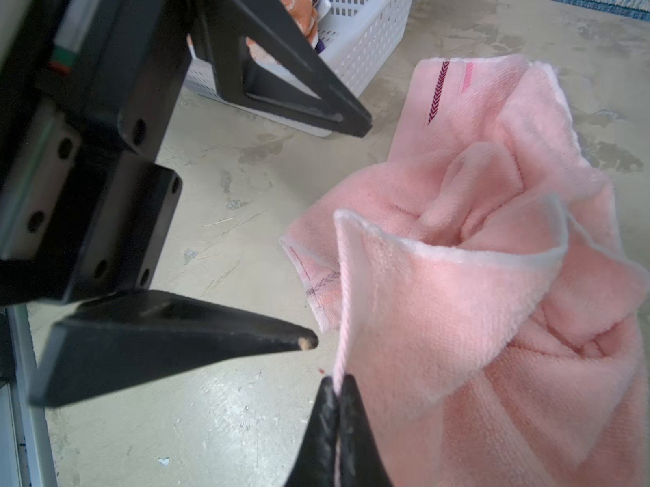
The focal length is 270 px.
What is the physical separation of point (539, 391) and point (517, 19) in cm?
41.0

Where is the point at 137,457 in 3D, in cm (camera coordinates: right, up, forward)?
(-14.8, -15.9, 22.6)

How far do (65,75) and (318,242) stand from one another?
0.18 m

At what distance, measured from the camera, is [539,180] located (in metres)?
0.19

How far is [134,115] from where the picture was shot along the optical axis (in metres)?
0.08

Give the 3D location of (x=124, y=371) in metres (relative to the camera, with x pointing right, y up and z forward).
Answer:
(-0.053, -0.032, 0.075)

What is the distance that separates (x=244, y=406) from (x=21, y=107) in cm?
21.6

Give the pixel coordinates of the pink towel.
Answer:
(478, 303)

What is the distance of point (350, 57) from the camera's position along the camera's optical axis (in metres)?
0.26

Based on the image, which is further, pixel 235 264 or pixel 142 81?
pixel 235 264

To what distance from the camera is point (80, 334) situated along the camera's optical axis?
7.0 cm

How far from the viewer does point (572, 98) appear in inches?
10.47

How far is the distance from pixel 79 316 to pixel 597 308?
0.24 meters

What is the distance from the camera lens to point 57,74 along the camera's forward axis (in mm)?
71

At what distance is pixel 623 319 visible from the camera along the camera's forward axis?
0.15 metres

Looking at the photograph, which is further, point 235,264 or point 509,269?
point 235,264

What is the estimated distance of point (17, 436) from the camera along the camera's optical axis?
260 mm

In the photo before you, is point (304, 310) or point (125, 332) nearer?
point (125, 332)
